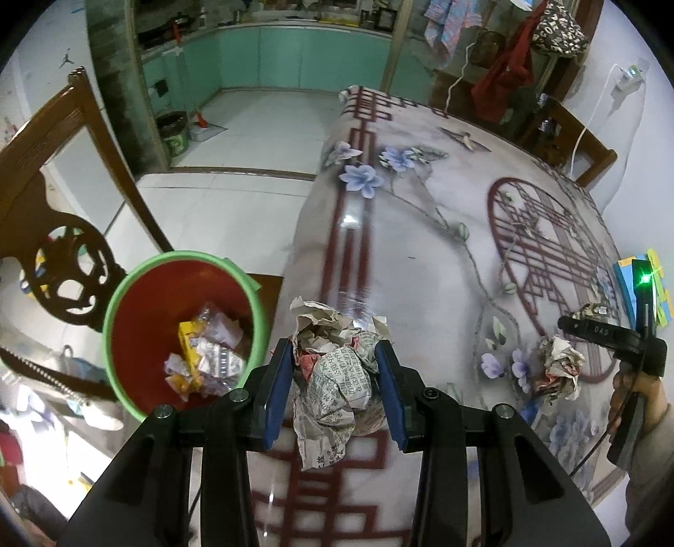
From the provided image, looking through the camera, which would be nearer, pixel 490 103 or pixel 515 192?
pixel 515 192

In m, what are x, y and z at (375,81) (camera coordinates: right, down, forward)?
(0.401, -1.841, 1.912)

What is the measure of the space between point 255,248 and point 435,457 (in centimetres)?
116.1

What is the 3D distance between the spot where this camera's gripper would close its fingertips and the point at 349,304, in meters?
0.107

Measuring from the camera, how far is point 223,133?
61.95 inches

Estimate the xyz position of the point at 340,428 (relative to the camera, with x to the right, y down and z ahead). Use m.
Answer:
(0.003, 0.065, 0.097)

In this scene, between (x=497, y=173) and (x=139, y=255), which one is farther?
(x=139, y=255)

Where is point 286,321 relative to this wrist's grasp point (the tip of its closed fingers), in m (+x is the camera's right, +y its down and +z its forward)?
(-0.043, 0.007, 0.106)

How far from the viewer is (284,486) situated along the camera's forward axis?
5.96 inches

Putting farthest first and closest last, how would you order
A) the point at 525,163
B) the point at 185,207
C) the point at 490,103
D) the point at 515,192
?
the point at 185,207 > the point at 490,103 > the point at 525,163 > the point at 515,192

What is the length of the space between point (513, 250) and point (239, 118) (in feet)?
6.934

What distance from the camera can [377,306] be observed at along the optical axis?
0.238 metres

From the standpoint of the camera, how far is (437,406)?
70mm

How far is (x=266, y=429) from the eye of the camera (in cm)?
6.6

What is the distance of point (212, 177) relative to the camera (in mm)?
1333

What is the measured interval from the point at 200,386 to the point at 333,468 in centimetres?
29.9

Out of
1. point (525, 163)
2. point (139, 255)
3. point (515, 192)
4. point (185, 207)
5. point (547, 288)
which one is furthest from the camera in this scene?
point (185, 207)

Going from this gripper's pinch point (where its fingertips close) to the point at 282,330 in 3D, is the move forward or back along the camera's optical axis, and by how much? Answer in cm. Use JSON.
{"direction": "forward", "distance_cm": 10.4}

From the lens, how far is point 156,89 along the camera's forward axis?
1.106m

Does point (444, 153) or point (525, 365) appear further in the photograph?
point (444, 153)

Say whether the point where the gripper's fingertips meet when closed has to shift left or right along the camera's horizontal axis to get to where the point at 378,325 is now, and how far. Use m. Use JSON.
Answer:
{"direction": "right", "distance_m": 0.025}

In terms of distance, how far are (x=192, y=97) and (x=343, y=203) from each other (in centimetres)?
217.7

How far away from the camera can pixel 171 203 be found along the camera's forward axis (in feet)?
3.980

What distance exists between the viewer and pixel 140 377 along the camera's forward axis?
0.297 m

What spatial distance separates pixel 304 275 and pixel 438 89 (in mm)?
1168

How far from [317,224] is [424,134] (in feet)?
1.077

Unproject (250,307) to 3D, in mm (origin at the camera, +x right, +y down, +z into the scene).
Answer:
(-98, 37, 298)
